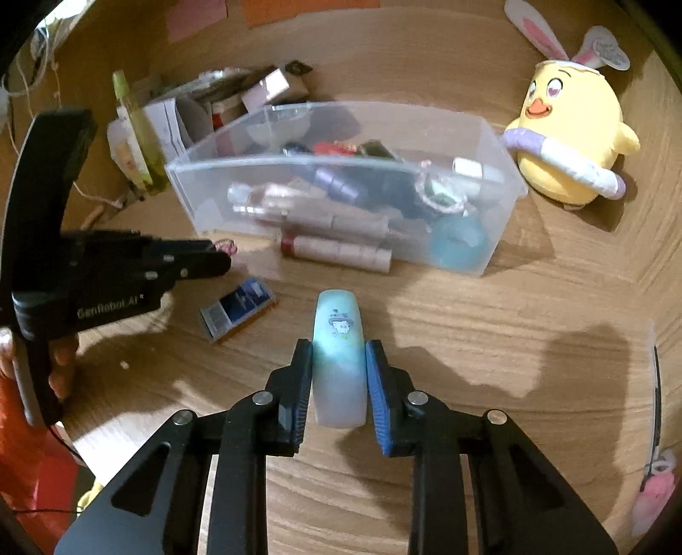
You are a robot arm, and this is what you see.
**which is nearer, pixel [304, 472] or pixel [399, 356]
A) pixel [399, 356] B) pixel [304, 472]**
B)

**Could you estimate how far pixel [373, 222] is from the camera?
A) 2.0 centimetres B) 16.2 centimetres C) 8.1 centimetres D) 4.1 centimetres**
B)

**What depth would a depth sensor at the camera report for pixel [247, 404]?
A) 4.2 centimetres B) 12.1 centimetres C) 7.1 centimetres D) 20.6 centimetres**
C)

